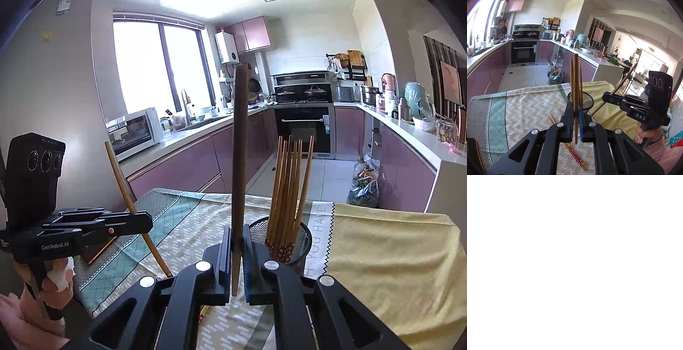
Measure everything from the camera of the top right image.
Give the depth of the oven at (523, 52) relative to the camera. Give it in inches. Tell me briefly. 70.9 inches, roughly.
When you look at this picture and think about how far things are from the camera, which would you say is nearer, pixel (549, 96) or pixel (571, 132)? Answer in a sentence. Pretty sure it's pixel (571, 132).
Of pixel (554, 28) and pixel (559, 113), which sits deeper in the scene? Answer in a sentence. It's pixel (554, 28).
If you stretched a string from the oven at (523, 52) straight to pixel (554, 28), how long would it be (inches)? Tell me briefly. approx 51.5 inches
